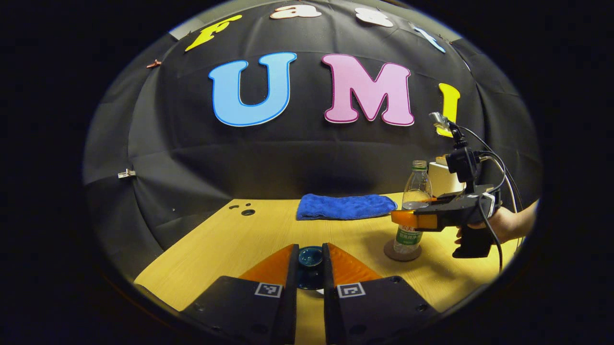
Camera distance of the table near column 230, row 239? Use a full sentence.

The camera is separated from the table near column 230, row 239 by 35.1cm.

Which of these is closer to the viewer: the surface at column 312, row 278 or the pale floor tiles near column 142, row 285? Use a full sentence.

I don't see any pale floor tiles in this image.

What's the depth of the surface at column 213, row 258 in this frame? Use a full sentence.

The surface at column 213, row 258 appears at a camera distance of 25.7cm.

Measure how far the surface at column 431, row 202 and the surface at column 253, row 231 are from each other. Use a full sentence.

Measured in 3D, the distance from the surface at column 431, row 202 to the surface at column 253, row 231 is 45.8cm.

